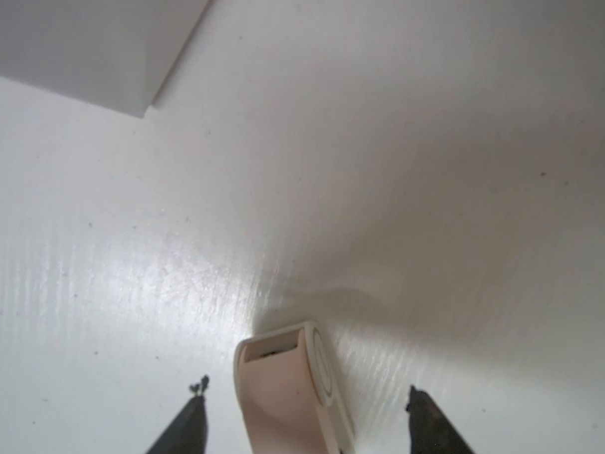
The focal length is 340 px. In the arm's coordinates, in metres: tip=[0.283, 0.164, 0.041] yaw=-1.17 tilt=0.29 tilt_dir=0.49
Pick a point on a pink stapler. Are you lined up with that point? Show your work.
Pink stapler: pixel (283, 398)
Where the gripper would land: (305, 404)
Gap right in the image ≈ -0.007 m
Gap up in the image ≈ 0.001 m
Image right, in the arm's axes = (cos(yaw), sin(yaw)) = (cos(-1.17), sin(-1.17)) = (0.390, -0.921)
Image up, in the arm's axes = (-sin(yaw), cos(yaw)) = (0.921, 0.390)
Move = gap right × image right + gap up × image up = -0.007 × (0.390, -0.921) + 0.001 × (0.921, 0.390) = (-0.002, 0.007) m
Goal = tip + move = (0.283, 0.164) + (-0.002, 0.007) = (0.281, 0.171) m
Length of the move = √((-0.002)² + 0.007²) = 0.007 m
Lined up (within 0.02 m)? 0.007 < 0.02, so yes
